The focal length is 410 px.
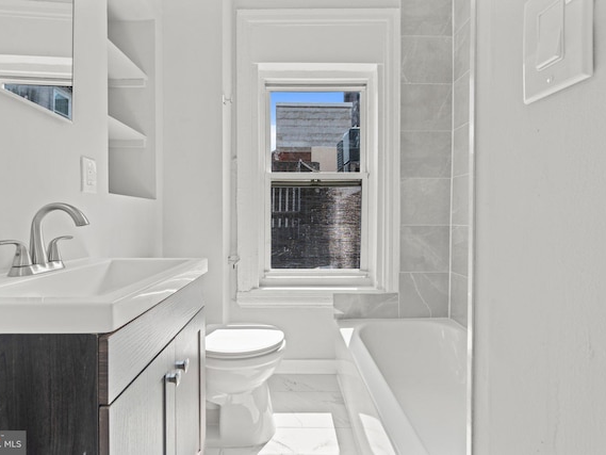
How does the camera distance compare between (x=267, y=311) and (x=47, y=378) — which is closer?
(x=47, y=378)

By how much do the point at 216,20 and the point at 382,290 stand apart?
6.05 feet

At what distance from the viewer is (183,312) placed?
1179 mm

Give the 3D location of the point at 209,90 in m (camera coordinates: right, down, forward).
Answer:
(-0.53, -0.78, 2.32)

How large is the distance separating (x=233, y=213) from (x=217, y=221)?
0.72 feet

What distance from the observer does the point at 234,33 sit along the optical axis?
2479 mm

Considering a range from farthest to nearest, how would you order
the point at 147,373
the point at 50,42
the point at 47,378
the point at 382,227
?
1. the point at 382,227
2. the point at 50,42
3. the point at 147,373
4. the point at 47,378

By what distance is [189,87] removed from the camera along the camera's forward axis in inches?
91.2

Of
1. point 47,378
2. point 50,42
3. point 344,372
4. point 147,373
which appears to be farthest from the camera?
point 344,372

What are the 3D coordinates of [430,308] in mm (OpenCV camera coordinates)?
(766, 486, 2473)

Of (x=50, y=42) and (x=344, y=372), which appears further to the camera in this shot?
(x=344, y=372)

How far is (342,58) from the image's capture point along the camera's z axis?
8.08 feet

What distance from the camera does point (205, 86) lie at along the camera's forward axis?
2.31 metres

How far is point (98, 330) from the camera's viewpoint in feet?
2.14

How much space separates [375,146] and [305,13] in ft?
2.93

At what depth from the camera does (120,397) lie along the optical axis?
2.31ft

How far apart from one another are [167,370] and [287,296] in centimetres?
154

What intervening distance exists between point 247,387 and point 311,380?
32.7 inches

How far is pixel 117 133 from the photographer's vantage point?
2047 mm

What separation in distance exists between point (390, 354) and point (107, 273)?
1.56m

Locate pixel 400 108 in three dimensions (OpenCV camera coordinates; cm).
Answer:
(58, -71, 244)

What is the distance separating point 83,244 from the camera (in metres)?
1.47
